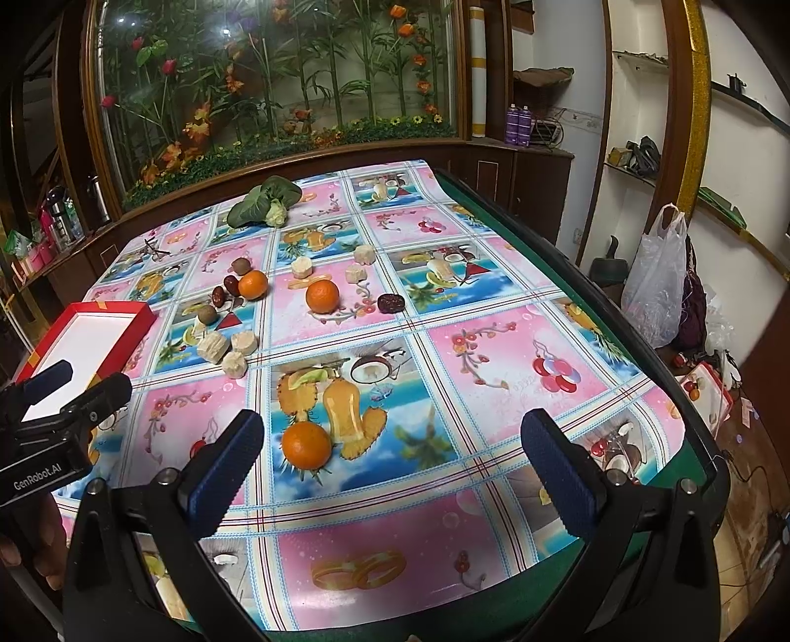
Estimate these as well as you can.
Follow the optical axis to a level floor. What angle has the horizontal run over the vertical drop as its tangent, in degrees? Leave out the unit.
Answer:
50
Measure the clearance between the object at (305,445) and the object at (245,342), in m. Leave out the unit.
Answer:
0.107
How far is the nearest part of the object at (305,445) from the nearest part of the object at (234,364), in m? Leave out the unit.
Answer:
0.089
